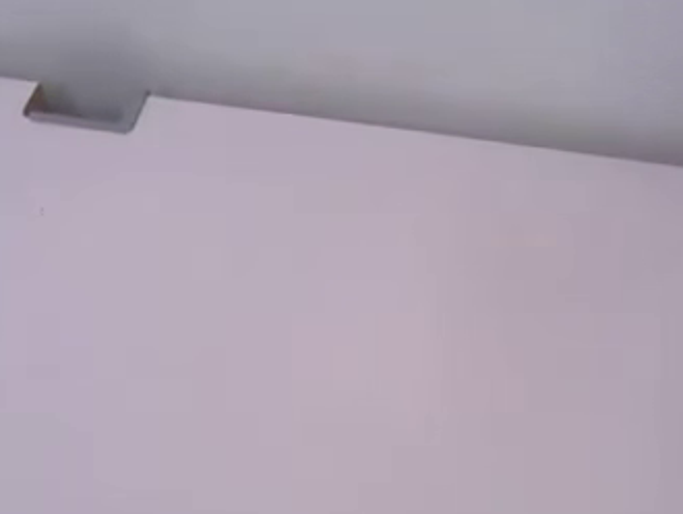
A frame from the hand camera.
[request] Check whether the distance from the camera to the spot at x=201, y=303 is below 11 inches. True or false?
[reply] False
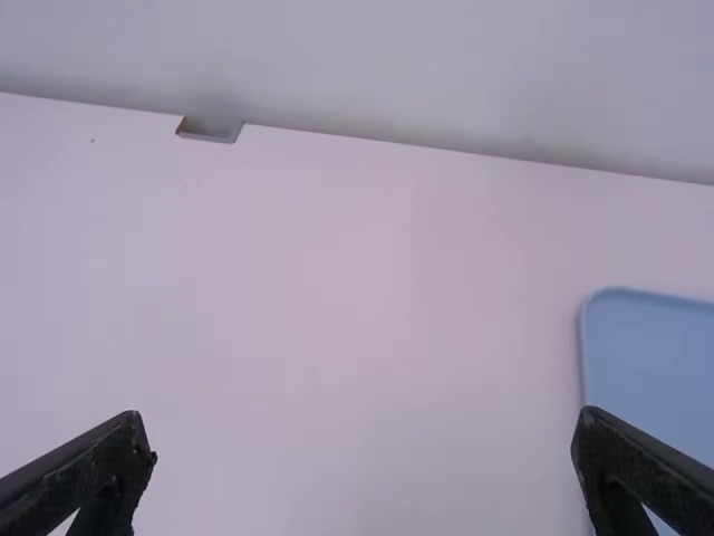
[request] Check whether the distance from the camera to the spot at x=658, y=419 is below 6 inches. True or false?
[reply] False
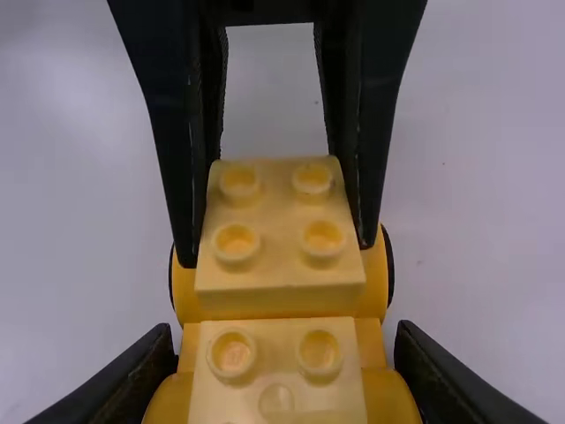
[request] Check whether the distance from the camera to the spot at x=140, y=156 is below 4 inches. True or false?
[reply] False
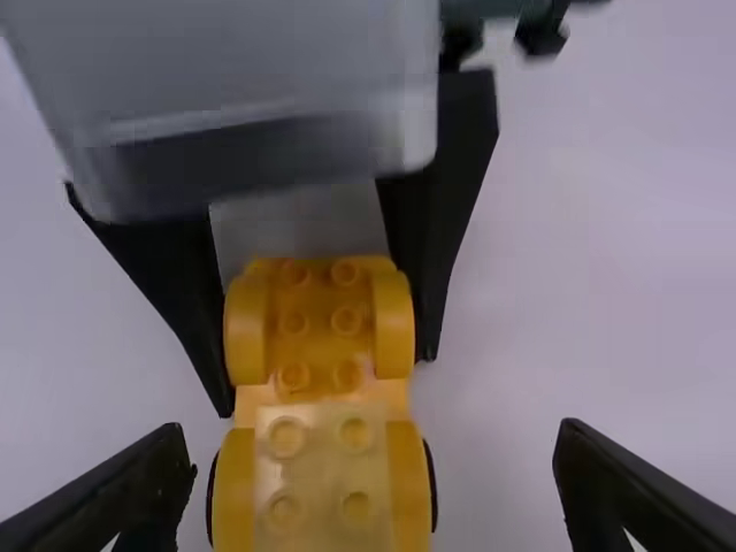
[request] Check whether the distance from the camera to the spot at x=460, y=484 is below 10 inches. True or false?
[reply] True
